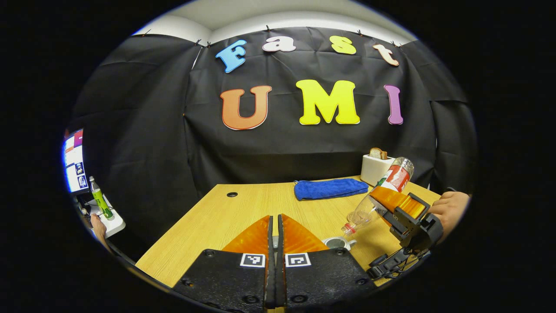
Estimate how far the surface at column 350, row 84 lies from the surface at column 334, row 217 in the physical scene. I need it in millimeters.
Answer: 777 millimeters
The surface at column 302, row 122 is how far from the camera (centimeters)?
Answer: 68.8 centimeters
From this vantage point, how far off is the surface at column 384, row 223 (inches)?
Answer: 11.2 inches
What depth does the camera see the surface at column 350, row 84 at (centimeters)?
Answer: 61.3 centimeters
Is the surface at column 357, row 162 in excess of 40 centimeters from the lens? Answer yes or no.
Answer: yes
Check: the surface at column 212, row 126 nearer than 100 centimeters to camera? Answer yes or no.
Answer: yes
